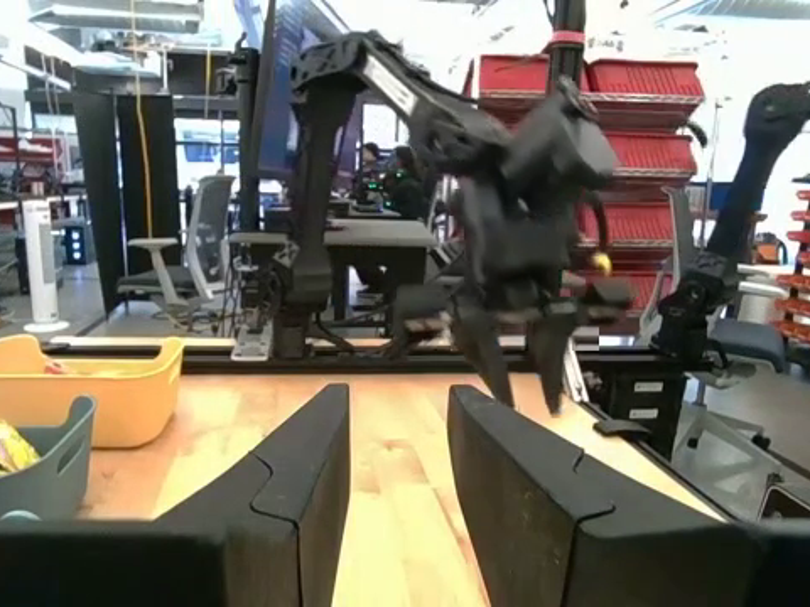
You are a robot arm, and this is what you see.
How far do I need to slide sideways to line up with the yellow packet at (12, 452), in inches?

left by 10.8 inches

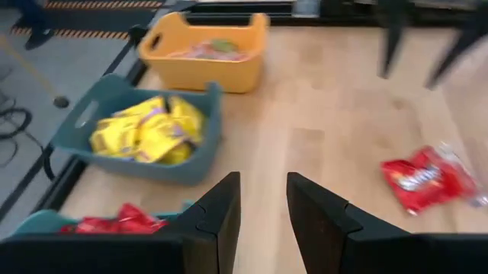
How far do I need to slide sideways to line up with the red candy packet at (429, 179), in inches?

right by 8.4 inches

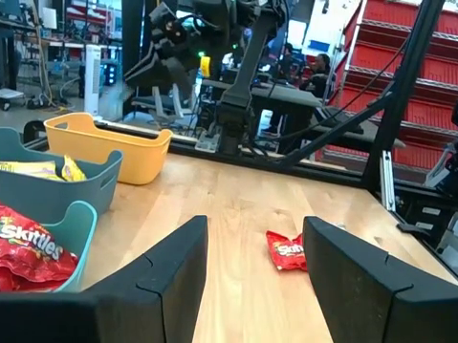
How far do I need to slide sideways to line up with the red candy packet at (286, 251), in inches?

right by 2.4 inches

